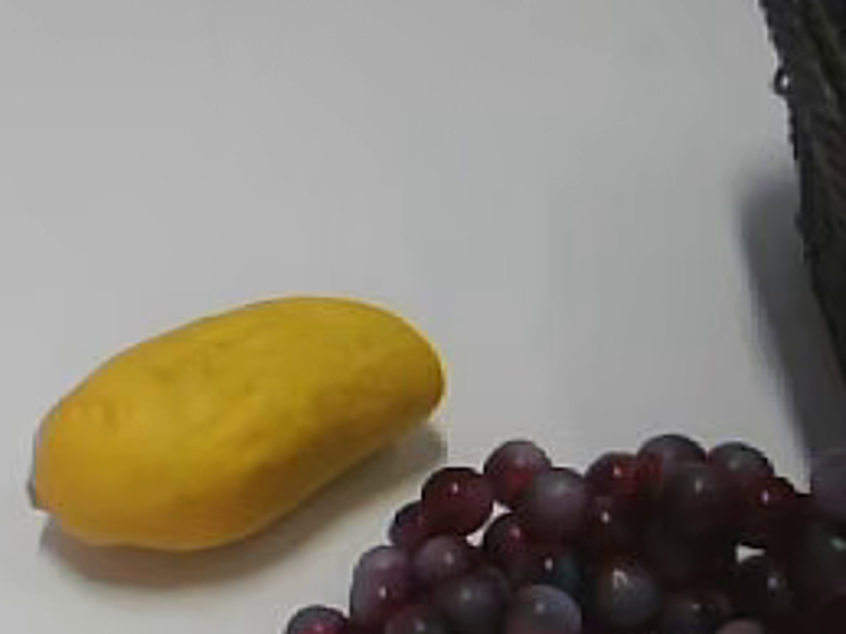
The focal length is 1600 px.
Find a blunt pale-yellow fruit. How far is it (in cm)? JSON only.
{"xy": [236, 423], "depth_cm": 41.9}
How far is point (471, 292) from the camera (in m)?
0.530
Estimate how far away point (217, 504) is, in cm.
42.1
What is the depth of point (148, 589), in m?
0.442
